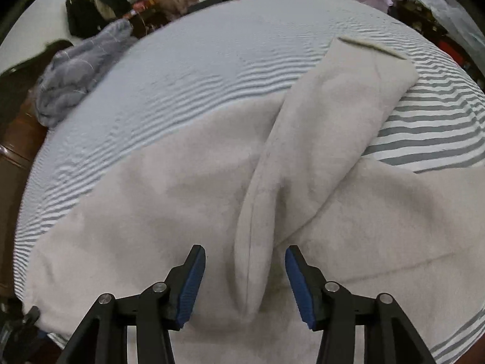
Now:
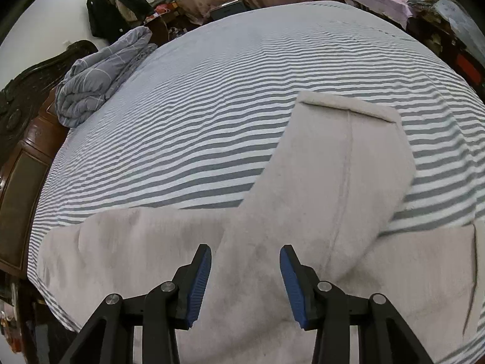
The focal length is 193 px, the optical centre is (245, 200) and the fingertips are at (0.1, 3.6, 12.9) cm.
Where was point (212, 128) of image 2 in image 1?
[238, 82]
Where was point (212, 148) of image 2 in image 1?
[244, 97]
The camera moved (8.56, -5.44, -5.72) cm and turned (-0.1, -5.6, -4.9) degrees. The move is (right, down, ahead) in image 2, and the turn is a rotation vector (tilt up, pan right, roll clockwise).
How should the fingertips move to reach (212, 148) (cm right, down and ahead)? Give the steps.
Same point in image 1: (244, 97)
Lens distortion: large, but it has little effect on this depth
Corrected for the turn = (244, 97) rotated by (0.1, 5.6, 4.9) degrees = (272, 97)
Parallax in x = 272 - 212 = 60 px
Pixels from centre = 272 - 245 = 27 px
Depth = (focal length · move right - pixels from centre · move ahead) / parallax = (193 · 8.56 - 27 · (-5.72)) / 60 = (1652.08 - (-154.44)) / 60 = 1806.52 / 60 = 30.1 cm
Right of the camera ≈ -5.3 cm
Down from the camera ≈ -8.4 cm
Offset = (right, down, depth) - fingertips = (-5.3, -8.4, 30.1) - (0.1, 3.6, 12.9) = (-5.4, -12.0, 17.2) cm
Would closing now pinch that exact spot? no
